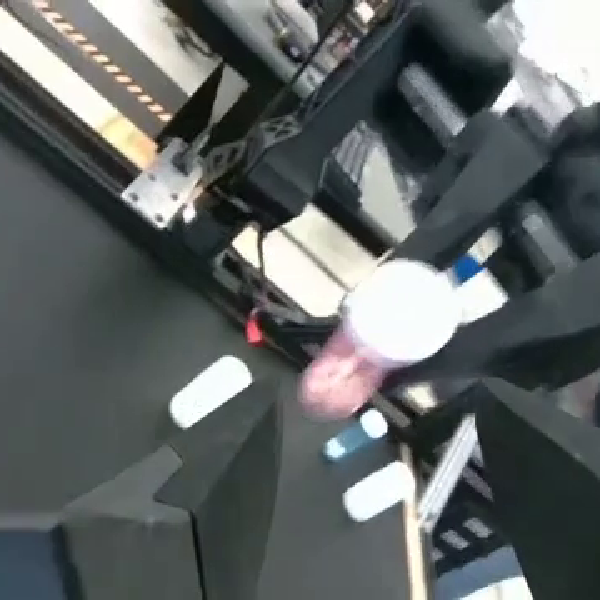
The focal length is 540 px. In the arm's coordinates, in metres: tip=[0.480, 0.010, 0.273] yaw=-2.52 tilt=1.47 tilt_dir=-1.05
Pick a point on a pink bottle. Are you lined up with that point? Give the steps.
Pink bottle: pixel (400, 314)
Spot straight below the gripper: below the image
Offset right in the image ≈ 0.003 m
Offset up in the image ≈ 0.031 m
Image right, in the arm's axes = (cos(yaw), sin(yaw)) = (cos(-2.52), sin(-2.52)) = (-0.813, -0.582)
Image up, in the arm's axes = (-sin(yaw), cos(yaw)) = (0.582, -0.813)
Move = offset right · image right + offset up · image up = 0.003 · (-0.813, -0.582) + 0.031 · (0.582, -0.813) = (0.016, -0.027) m
Goal = tip + move = (0.480, 0.010) + (0.016, -0.027) = (0.496, -0.017) m
Distance to move = √(0.016² + (-0.027)²) = 0.031 m
Lined up (within 0.02 m)? 0.031 ≥ 0.02, so no
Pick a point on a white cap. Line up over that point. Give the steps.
White cap: pixel (385, 489)
Spot straight below the gripper: below the image
Offset right in the image ≈ 0.250 m
Offset up in the image ≈ 0.270 m
Image right, in the arm's axes = (cos(yaw), sin(yaw)) = (cos(-2.52), sin(-2.52)) = (-0.813, -0.582)
Image up, in the arm's axes = (-sin(yaw), cos(yaw)) = (0.582, -0.813)
Move = offset right · image right + offset up · image up = 0.250 · (-0.813, -0.582) + 0.270 · (0.582, -0.813) = (-0.046, -0.365) m
Goal = tip + move = (0.480, 0.010) + (-0.046, -0.365) = (0.434, -0.355) m
Distance to move = √((-0.046)² + (-0.365)²) = 0.368 m
Lined up to begin with (within 0.02 m)? 0.368 ≥ 0.02, so no
